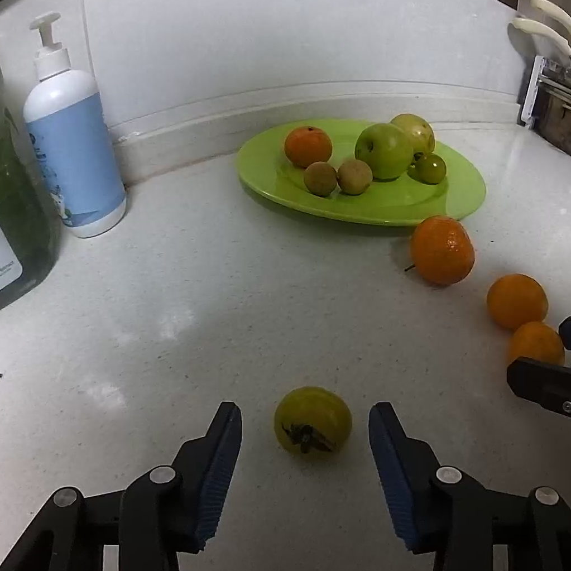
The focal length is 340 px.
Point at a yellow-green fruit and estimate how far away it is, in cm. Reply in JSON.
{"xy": [313, 421], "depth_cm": 11.8}
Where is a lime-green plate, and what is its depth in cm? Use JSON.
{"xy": [403, 202], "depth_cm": 25.1}
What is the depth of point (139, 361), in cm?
16.2
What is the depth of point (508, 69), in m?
0.422
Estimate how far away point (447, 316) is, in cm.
18.3
